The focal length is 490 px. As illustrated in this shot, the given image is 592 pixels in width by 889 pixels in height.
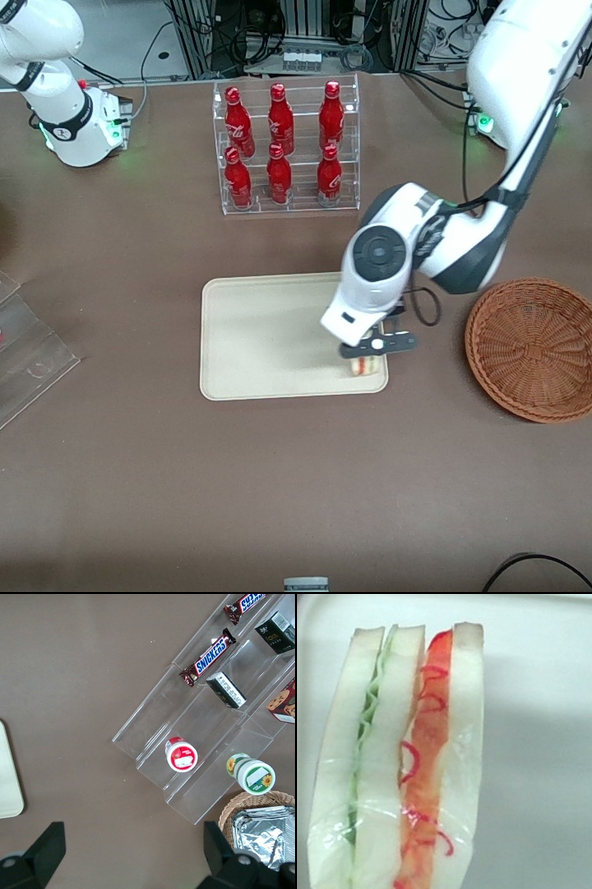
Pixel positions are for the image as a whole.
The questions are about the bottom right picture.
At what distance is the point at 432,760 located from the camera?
14.8cm

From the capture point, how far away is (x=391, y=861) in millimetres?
130

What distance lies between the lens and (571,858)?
0.271m

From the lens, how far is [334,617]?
9.59 inches

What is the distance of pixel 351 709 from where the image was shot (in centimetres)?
16.2

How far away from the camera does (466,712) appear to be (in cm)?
15.8

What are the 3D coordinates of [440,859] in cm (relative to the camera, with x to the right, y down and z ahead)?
(-0.1, 3.2, 13.3)

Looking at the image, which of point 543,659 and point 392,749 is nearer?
point 392,749

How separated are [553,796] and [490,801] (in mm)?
34

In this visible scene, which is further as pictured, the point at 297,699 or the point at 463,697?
the point at 297,699

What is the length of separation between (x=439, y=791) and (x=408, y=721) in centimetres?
2.8

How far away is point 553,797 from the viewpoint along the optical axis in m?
0.264

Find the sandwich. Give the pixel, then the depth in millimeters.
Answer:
(401, 824), 136 millimeters

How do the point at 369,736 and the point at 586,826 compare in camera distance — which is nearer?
the point at 369,736

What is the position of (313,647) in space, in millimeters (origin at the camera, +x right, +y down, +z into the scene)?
(-66, -48, 246)

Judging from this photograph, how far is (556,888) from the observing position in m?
0.275

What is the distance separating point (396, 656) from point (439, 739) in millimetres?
40
